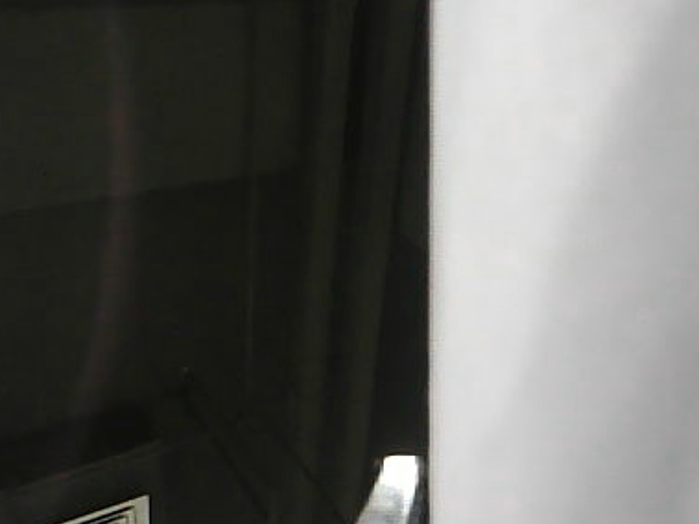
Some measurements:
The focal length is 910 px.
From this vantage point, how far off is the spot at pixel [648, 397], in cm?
Roughly 6.0 centimeters.
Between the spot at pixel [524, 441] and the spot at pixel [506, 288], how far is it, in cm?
Around 1.2 centimeters, point to point.
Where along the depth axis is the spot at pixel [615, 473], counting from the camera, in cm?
6.2 centimeters.
